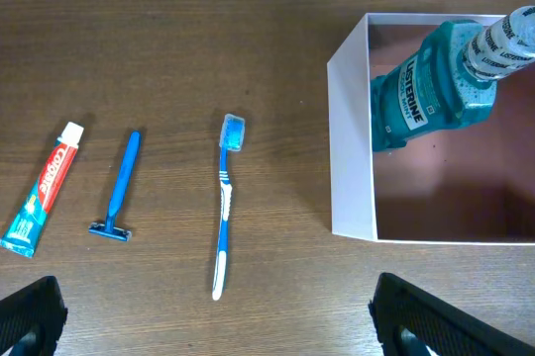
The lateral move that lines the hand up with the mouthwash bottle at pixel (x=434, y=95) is 6.1 inches to the right.
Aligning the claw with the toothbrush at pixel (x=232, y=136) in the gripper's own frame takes 0.5 inches to the right and 1.4 inches down.
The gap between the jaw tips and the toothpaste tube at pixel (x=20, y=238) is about 11.8 inches.
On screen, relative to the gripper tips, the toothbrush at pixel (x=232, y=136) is higher.
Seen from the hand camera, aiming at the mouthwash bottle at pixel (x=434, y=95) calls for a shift up.
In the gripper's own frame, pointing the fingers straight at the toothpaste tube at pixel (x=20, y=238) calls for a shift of 7.9 inches to the left and 4.8 inches down.
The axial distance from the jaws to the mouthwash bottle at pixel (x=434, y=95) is 6.5 inches.
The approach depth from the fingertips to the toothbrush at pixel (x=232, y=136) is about 9.7 inches.
